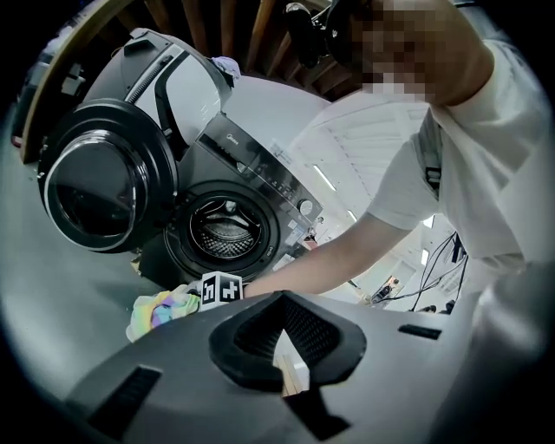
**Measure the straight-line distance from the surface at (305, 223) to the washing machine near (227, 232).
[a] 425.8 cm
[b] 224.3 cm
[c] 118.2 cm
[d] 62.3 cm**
[d]

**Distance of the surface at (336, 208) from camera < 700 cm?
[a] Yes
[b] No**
[a]

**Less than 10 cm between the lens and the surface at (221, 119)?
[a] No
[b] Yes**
[a]

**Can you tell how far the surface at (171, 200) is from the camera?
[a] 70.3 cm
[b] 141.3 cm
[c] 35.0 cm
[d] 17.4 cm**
[c]

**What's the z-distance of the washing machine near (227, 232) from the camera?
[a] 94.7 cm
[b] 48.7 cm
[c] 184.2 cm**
[a]

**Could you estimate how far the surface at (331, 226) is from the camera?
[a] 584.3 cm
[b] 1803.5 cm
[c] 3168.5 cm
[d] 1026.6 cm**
[a]

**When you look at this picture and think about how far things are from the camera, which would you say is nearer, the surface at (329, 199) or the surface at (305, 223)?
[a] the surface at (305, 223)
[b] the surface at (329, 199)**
[a]

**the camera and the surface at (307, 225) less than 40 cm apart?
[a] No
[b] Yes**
[a]

